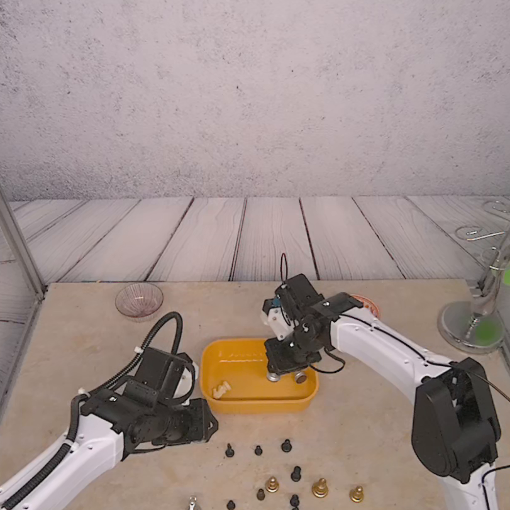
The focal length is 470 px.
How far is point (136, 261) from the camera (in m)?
1.229
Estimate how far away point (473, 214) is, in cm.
111.6
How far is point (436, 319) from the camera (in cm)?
116.3
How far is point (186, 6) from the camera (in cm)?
80.0
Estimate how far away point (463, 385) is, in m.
0.605
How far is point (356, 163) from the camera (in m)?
1.021
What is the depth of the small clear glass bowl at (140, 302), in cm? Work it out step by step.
Edges: (116, 302), (164, 302)
Physical size ~ 11.8 cm
Size in the image = 164 - 116 = 48 px
Depth = focal length * physical size / size in the image = 470 * 11.8 / 48 = 115.5 cm
